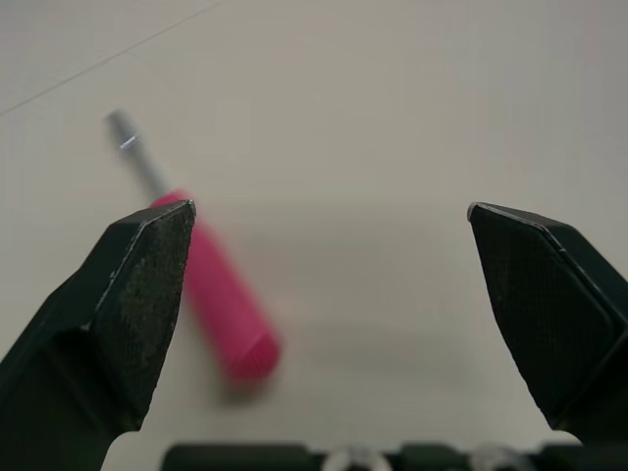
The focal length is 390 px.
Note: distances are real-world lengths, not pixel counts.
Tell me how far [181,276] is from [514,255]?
73 millimetres

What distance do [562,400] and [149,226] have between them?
8.0cm

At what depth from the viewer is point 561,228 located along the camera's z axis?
71 millimetres

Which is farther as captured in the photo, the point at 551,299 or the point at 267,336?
the point at 267,336

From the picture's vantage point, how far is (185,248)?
0.307ft

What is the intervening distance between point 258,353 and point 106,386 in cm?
7.1

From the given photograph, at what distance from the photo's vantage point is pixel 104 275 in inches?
2.40

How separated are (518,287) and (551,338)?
0.01 m

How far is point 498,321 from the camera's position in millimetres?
84

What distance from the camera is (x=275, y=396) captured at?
0.419 ft

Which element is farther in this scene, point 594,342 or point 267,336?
point 267,336

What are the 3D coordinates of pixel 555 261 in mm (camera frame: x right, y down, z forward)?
(42, 4, 66)

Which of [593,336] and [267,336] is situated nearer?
[593,336]

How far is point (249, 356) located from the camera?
12.7 cm

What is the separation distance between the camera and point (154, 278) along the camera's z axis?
73mm

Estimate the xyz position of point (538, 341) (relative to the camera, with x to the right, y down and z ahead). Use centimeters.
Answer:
(4.2, 2.0, 7.1)

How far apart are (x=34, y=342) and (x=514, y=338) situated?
0.279 ft

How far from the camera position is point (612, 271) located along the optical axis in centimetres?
6.2

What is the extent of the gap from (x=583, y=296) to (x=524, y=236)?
0.02 metres

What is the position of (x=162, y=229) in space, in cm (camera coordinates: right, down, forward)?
(-3.1, -0.1, 7.8)

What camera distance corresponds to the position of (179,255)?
0.288 ft
